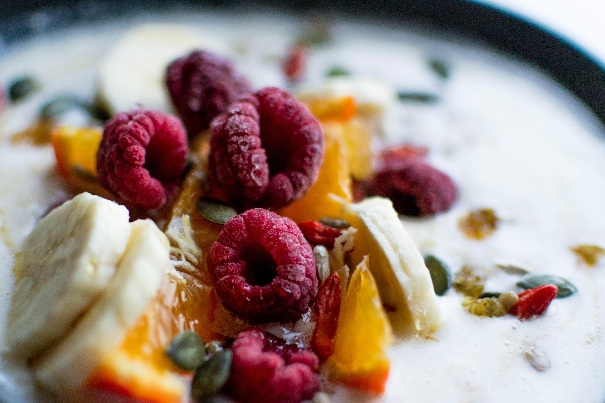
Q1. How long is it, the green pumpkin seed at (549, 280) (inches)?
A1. Looks like 0.5 inches.

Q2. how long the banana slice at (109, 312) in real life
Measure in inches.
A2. Looks like 1.2 inches.

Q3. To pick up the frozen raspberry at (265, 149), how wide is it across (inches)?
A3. 0.8 inches

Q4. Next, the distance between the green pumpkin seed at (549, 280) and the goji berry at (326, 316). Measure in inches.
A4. About 1.9 inches, straight-line.

